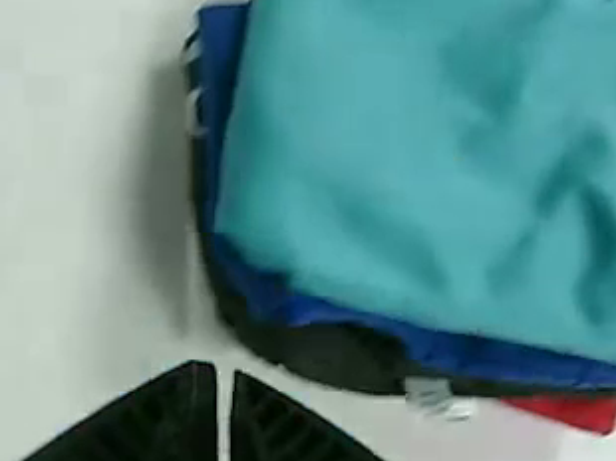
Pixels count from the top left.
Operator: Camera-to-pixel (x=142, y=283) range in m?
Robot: approximately 0.346 metres
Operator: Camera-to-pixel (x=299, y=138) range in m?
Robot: approximately 0.287 metres
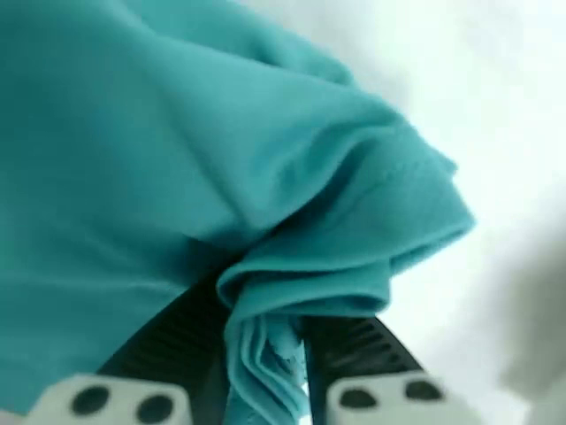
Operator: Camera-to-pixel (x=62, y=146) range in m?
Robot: approximately 0.105 metres
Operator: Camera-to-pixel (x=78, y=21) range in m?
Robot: approximately 0.090 metres
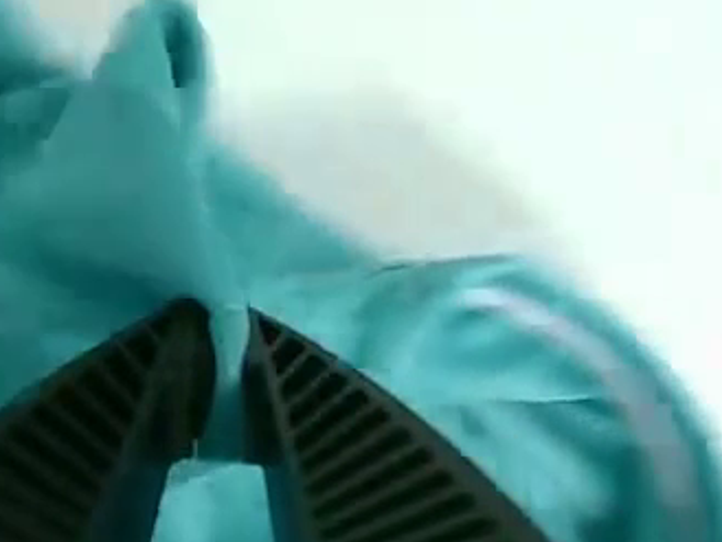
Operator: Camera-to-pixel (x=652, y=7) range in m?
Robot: approximately 0.226 metres
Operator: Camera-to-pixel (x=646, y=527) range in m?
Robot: approximately 0.216 metres
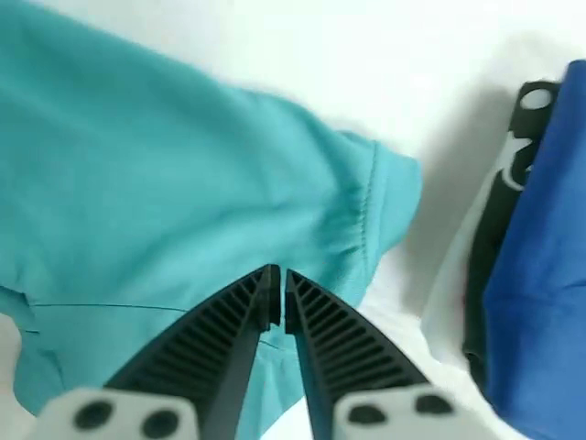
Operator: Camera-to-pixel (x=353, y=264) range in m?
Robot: approximately 0.210 metres
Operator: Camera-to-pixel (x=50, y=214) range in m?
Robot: approximately 0.202 metres
